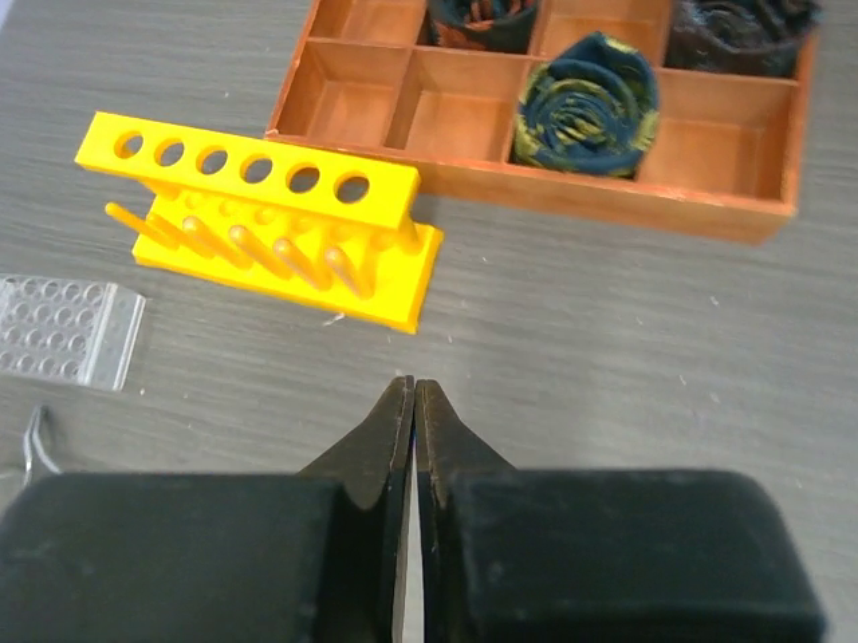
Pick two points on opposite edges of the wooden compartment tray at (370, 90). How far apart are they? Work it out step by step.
Physical size ≈ 34.2 cm
Edge pixels: (294, 57), (804, 136)
Size in the image = √((804 − 294)² + (136 − 57)²) = 516 px
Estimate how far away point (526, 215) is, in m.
0.38
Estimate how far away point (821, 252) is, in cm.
34.0
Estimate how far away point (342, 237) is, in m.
0.38
